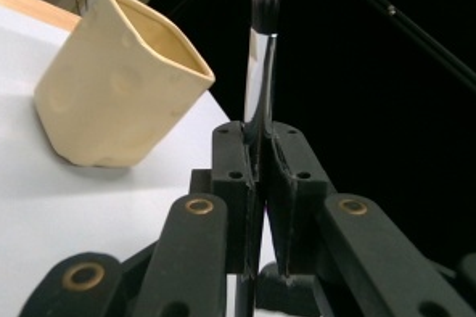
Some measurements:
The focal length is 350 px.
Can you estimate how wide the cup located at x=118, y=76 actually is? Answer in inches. about 3.9 in
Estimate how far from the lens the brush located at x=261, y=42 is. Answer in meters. about 0.089 m
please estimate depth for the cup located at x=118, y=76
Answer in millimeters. about 215 mm
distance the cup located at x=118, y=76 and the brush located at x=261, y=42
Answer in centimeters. about 14.6 cm
